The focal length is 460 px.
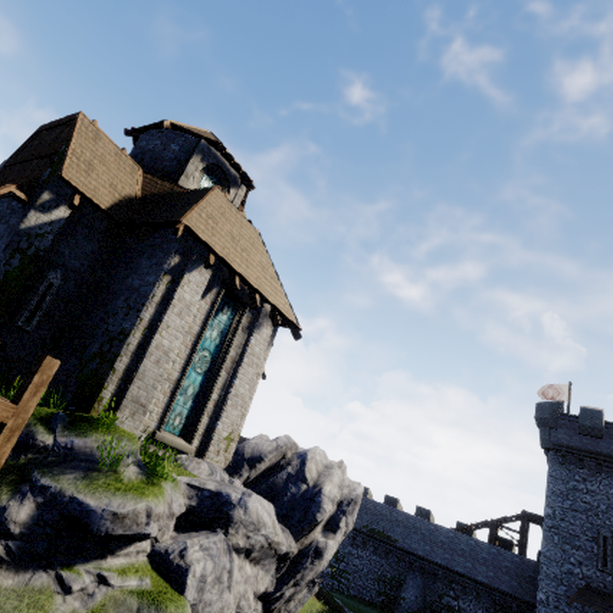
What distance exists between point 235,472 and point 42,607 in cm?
806

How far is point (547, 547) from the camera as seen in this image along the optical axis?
111ft

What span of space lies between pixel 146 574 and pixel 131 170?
12.9m

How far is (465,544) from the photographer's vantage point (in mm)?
38705

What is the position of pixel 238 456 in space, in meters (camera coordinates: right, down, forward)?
(-2.45, 5.03, 16.35)

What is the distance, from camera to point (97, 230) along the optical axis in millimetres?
14216

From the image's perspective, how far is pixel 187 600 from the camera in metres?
9.99

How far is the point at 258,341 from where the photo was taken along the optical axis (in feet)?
54.2

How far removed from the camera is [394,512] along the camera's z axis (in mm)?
41910

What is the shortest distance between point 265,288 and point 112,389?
6473 mm

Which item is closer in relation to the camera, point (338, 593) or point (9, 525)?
point (9, 525)

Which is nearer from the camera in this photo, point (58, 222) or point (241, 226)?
point (58, 222)

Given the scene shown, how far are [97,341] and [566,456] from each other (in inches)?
1335

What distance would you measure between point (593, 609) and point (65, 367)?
1340 inches

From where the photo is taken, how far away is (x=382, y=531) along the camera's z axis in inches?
1643

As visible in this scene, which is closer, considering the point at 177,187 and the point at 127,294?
the point at 127,294

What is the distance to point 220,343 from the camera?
15.5m

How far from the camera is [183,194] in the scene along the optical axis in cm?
1668

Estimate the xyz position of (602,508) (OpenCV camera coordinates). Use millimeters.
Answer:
(18590, 12571, 33449)

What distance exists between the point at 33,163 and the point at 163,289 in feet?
23.2

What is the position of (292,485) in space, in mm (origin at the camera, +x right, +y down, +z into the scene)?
(-593, 5964, 16585)

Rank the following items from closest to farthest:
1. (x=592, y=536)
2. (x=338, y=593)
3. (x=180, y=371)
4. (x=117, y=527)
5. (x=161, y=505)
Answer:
(x=117, y=527) < (x=161, y=505) < (x=180, y=371) < (x=592, y=536) < (x=338, y=593)

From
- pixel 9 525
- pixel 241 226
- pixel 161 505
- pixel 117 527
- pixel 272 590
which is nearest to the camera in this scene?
pixel 9 525
